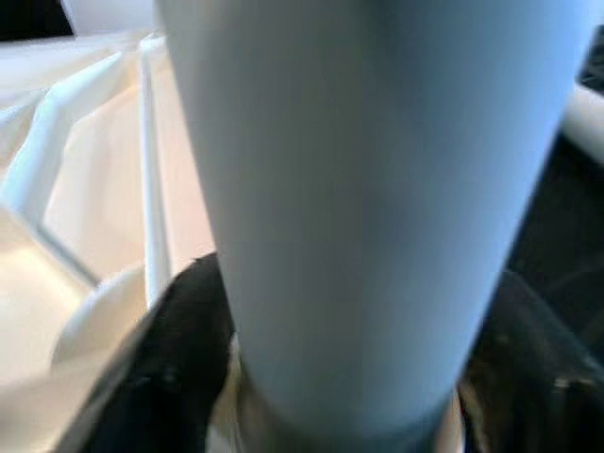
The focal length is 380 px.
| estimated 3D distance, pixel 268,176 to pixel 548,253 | 158 millimetres |
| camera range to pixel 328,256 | 44 millimetres |
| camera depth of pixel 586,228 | 168 millimetres |
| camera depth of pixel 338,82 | 36 millimetres |
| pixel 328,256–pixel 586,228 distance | 174 millimetres |
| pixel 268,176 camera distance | 43 millimetres |
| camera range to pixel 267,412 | 64 millimetres |
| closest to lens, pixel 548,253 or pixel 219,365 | pixel 219,365 |
